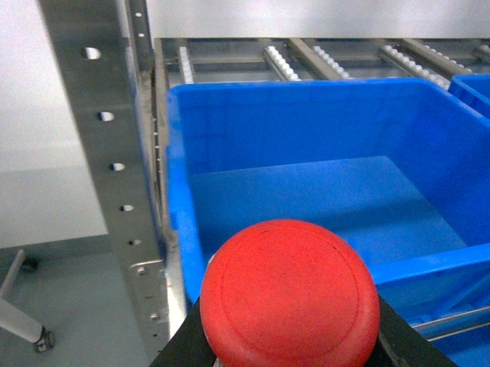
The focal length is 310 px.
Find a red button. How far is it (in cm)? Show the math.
Location: (289, 294)
Edge pixels: (201, 293), (377, 293)
Apparent span = 377 - 201 = 176 px
Physical span ≈ 3.8 cm
Distance from the camera = focal length · physical span / apparent span = 310 · 3.8 / 176 = 6.7 cm
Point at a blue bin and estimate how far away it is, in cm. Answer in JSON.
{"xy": [380, 162], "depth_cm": 59.6}
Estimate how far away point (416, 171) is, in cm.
55.1
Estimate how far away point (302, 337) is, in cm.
6.0
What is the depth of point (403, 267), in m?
0.239
